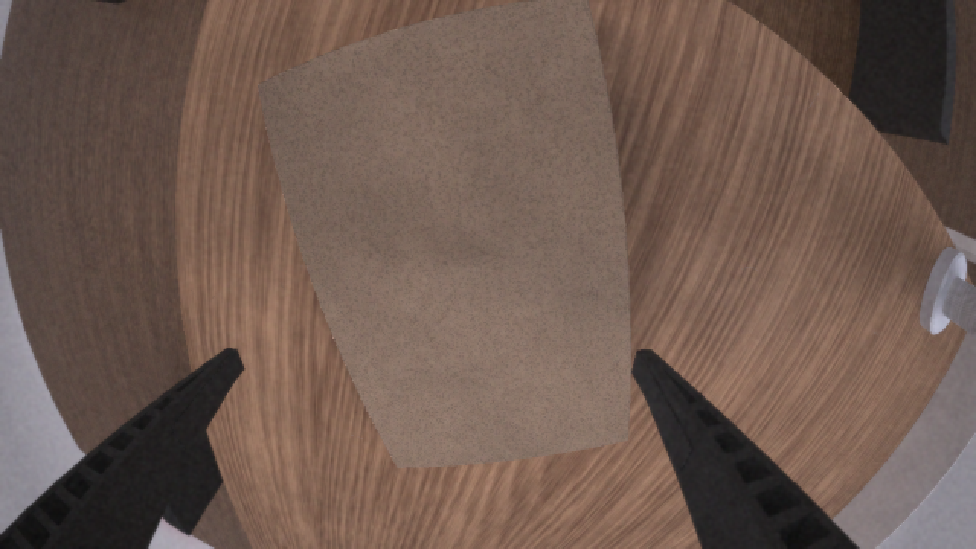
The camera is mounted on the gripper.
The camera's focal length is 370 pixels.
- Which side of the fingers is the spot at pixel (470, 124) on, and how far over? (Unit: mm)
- 11mm right.
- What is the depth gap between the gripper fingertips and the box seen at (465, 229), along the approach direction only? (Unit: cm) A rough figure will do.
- 6cm.
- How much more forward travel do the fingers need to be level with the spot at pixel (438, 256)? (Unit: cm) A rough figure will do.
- 6cm.
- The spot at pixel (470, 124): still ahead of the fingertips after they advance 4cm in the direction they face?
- Yes.
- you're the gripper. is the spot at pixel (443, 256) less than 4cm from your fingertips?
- No.
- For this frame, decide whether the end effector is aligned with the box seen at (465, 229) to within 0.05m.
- Yes.
